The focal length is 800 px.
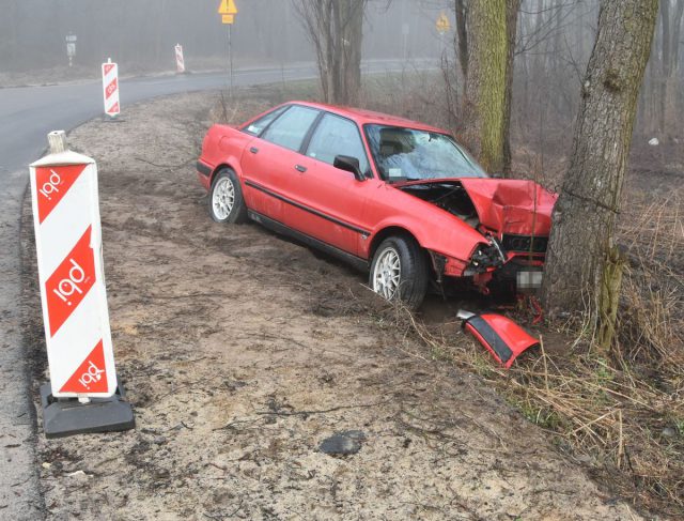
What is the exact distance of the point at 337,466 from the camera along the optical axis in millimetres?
3842

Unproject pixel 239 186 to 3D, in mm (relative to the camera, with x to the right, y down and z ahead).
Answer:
(-1108, -801, 8734)

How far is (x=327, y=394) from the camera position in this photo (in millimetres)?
4609

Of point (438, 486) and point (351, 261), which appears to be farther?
point (351, 261)

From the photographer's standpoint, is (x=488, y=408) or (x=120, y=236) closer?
(x=488, y=408)

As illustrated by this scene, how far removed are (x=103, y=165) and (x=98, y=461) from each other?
9.20 metres

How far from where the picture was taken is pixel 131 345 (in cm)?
513

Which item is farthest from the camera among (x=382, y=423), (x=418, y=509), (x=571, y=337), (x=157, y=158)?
(x=157, y=158)

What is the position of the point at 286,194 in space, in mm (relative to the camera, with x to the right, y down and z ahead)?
(-550, -662, 8039)

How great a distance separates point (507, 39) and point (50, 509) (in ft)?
26.6

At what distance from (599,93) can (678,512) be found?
134 inches

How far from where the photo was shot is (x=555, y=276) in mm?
6477

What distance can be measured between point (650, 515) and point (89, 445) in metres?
2.67

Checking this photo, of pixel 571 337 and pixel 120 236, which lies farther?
pixel 120 236

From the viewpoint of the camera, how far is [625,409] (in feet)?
16.9

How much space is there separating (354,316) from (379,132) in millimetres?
2268

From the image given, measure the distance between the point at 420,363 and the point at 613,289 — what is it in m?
1.82

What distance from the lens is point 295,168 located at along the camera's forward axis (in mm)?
7969

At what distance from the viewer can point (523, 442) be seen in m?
4.24

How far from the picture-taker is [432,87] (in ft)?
65.3

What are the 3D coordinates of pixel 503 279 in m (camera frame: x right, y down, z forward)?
(1.32, 0.16, 6.57)

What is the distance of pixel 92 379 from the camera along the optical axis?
4145 millimetres

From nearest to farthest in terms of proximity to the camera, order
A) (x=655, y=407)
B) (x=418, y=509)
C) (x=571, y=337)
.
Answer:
1. (x=418, y=509)
2. (x=655, y=407)
3. (x=571, y=337)
